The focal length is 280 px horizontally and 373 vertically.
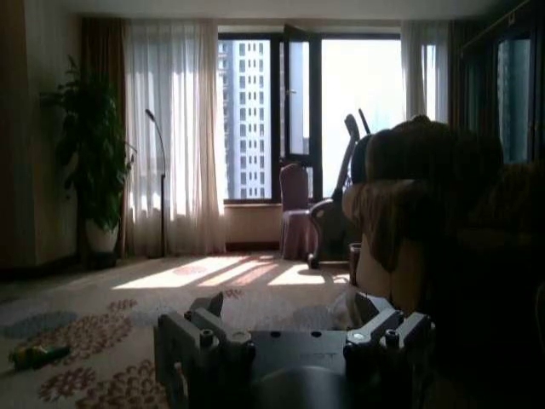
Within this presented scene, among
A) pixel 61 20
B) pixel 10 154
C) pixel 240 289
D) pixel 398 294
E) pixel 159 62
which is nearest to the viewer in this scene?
pixel 398 294

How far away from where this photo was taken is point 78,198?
3097 mm

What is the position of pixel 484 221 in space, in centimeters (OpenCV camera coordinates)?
(127.4, 5.0, 168.1)

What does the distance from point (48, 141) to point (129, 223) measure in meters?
1.117

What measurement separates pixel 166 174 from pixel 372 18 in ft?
10.206

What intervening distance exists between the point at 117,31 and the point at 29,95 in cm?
131.9

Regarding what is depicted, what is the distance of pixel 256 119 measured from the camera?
3.924 m

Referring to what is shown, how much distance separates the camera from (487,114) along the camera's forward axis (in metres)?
3.404

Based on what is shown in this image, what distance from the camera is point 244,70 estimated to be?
3.887 metres

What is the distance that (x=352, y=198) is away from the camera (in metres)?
1.855

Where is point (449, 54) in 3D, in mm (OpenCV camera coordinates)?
(2305, -1554, 3669)

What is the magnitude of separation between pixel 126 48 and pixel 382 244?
147.21 inches

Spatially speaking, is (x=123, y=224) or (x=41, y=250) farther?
(x=123, y=224)

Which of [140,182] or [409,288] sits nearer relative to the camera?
[409,288]

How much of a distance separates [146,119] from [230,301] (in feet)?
8.211

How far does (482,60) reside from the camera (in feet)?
11.258

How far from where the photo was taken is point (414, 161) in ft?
6.052

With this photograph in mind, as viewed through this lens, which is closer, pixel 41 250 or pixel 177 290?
pixel 177 290

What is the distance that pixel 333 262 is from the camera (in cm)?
303.5

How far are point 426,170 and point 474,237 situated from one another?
61.2 centimetres

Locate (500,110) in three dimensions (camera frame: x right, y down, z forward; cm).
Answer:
(262.5, -87.4, 322.9)

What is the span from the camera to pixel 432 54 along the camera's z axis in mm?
3776

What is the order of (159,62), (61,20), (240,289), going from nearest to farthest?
(240,289), (61,20), (159,62)
